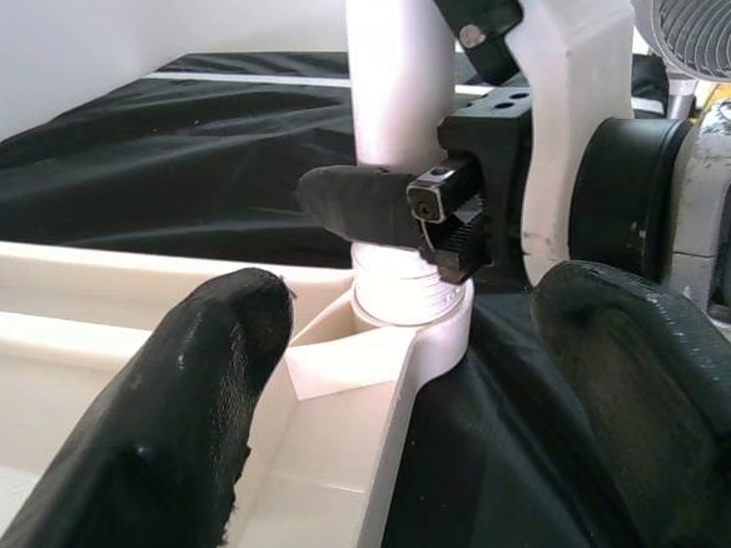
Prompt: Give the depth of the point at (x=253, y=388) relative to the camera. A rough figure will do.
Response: 3 in

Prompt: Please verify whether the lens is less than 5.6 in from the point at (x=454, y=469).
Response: no

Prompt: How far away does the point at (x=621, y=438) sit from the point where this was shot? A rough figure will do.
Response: 3 in

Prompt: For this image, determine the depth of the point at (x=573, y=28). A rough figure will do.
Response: 4 in

